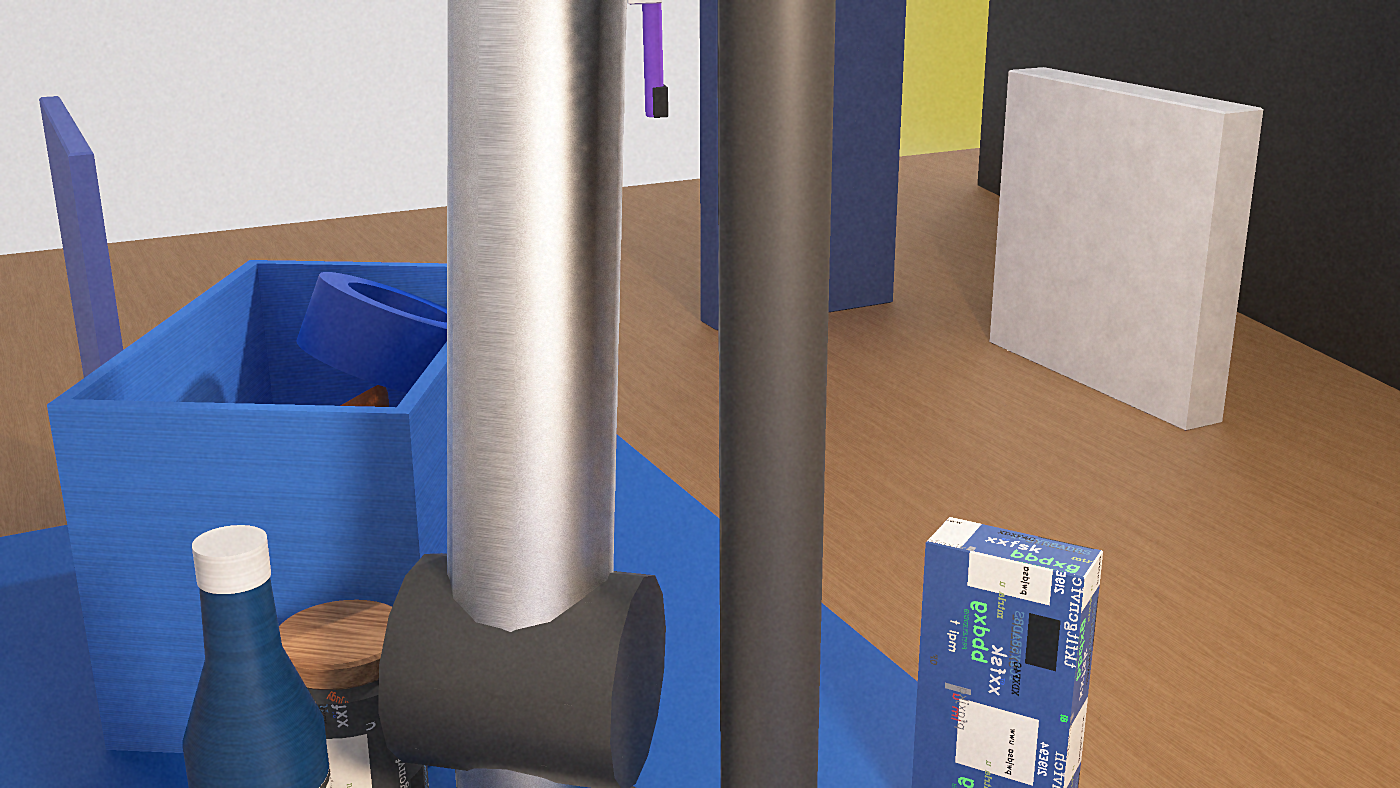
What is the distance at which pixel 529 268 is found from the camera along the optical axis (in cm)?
62.1

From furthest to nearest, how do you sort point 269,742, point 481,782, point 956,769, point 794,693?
point 956,769
point 481,782
point 269,742
point 794,693

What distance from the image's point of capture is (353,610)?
2.571 ft

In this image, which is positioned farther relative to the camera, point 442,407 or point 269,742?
point 442,407

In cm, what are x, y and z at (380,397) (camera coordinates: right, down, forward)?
(-20.7, 0.2, 94.0)

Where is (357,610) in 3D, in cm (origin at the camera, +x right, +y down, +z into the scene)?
(-18.5, 11.7, 78.4)

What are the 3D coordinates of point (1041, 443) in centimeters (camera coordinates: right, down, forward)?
(76.4, 11.1, 324.0)

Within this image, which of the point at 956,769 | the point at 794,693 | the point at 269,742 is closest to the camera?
the point at 794,693

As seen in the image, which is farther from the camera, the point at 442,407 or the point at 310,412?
the point at 442,407

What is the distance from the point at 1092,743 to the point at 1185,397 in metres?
1.351

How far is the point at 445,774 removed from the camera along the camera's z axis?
0.839 m

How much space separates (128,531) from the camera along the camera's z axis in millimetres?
810

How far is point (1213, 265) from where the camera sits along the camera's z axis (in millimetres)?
3177

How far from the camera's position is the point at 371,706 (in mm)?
742

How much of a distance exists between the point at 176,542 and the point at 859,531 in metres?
2.109

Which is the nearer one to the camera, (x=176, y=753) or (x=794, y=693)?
(x=794, y=693)

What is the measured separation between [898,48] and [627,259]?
1188 mm

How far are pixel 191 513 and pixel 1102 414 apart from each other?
2879mm

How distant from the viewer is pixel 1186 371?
327.0 centimetres

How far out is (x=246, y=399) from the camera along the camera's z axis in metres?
1.043

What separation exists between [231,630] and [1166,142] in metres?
2.958

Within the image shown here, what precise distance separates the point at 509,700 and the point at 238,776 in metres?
0.118

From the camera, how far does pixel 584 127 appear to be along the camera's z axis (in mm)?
618
